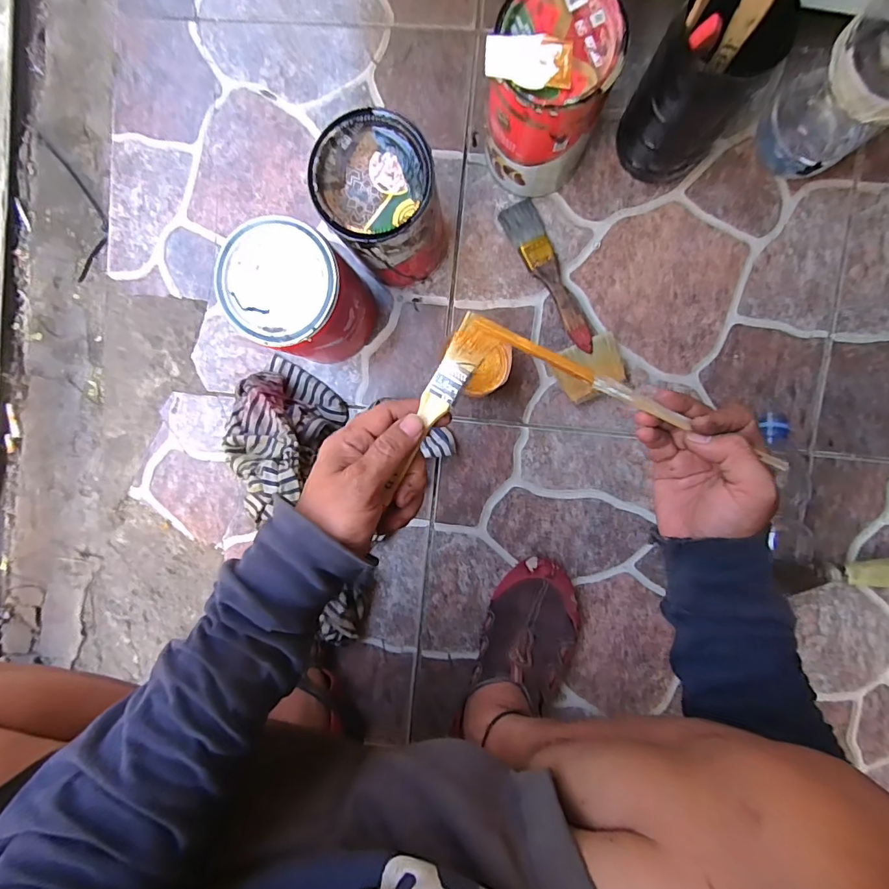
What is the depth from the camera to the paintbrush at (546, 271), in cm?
46.2
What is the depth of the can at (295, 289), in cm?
43.5
